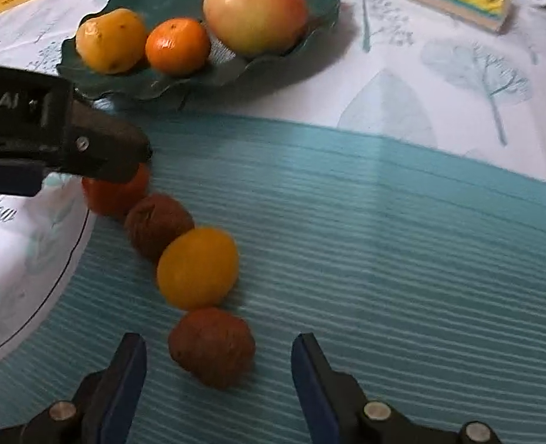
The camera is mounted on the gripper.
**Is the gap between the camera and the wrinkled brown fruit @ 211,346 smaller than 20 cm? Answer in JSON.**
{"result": true}

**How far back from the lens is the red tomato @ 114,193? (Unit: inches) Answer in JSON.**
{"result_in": 6.5}

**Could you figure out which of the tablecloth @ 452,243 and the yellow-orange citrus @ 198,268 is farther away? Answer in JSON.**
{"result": "tablecloth"}

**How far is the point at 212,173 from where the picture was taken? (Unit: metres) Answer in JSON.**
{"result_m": 0.192}

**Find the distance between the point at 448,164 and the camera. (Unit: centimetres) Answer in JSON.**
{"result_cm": 18.3}

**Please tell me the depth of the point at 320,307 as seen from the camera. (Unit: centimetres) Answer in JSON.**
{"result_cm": 15.0}

